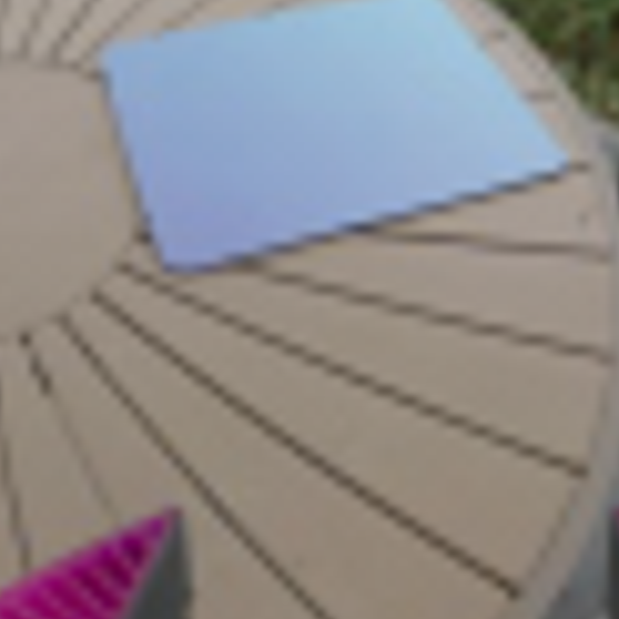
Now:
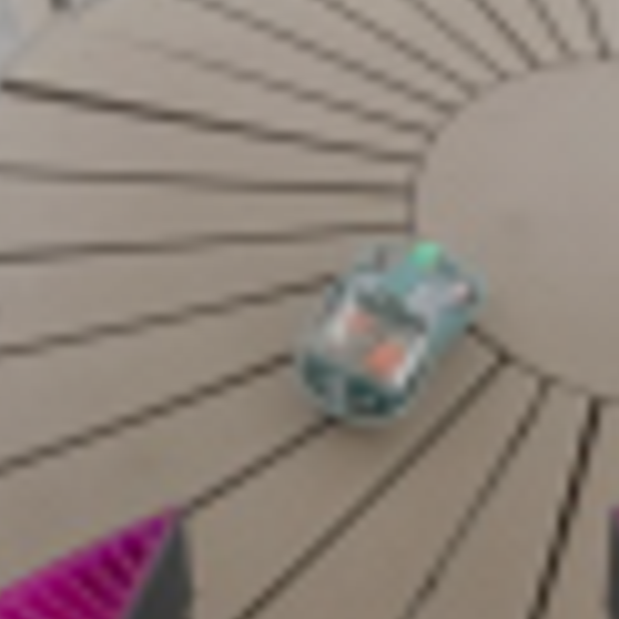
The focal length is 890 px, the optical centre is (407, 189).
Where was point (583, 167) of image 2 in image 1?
out of view
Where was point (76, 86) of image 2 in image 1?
out of view
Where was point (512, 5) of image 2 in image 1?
out of view
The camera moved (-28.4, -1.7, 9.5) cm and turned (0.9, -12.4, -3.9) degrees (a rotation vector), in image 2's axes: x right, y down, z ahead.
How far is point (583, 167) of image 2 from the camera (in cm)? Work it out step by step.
Same point in image 1: out of view, so can't triangulate
Depth ~ 47.4 cm
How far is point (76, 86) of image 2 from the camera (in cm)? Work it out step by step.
Same point in image 1: out of view, so can't triangulate
Depth ~ 52.2 cm
